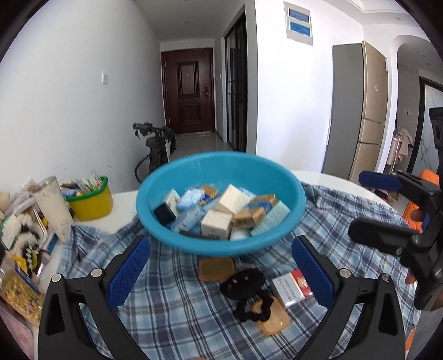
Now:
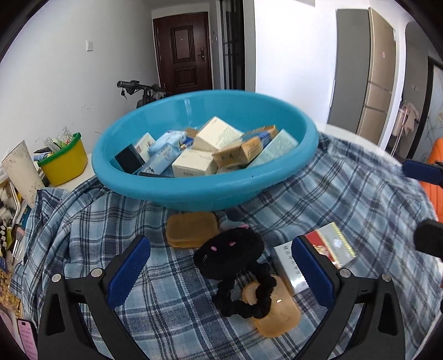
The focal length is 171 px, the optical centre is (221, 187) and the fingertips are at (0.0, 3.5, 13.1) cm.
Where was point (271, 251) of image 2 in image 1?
[270, 282]
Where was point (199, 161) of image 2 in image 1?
[221, 221]
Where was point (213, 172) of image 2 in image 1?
[230, 229]
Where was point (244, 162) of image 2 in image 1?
[253, 225]
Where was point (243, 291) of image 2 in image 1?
[252, 306]
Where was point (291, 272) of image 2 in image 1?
[283, 295]
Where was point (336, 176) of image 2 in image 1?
[321, 226]
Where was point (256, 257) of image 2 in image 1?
[260, 286]
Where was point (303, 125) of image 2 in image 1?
[295, 192]
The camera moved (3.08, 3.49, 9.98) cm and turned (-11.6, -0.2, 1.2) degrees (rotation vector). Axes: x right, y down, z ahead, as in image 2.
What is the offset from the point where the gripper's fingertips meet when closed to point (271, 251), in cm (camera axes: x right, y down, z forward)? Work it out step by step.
Same point in image 1: (270, 282)
Lens distortion: too large to triangulate
Depth by eye ≈ 16.6 cm
Right of the camera ≈ 5.3 cm
Down from the camera ≈ 6.8 cm
Offset = (right, down, depth) - fingertips = (5.3, 6.8, 16.6) - (0.0, 3.5, 13.1) = (5.3, 3.3, 3.5) cm
Between the fingers? no
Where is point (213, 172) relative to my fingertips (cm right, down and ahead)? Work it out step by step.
Same point in image 1: (230, 229)
Lens distortion: too large to triangulate
Depth by eye ≈ 22.5 cm
Right of the camera = (x - centre x) * depth / focal length = (213 - 221) * 22.5 / 171 = -1.1 cm
Down from the camera = (y - centre y) * depth / focal length = (172 - 187) * 22.5 / 171 = -2.0 cm
Offset = (right, down, depth) - fingertips = (-1.1, -2.0, 22.5) - (0.0, 3.5, 13.1) = (-1.1, -5.5, 9.4) cm
Between the fingers? no
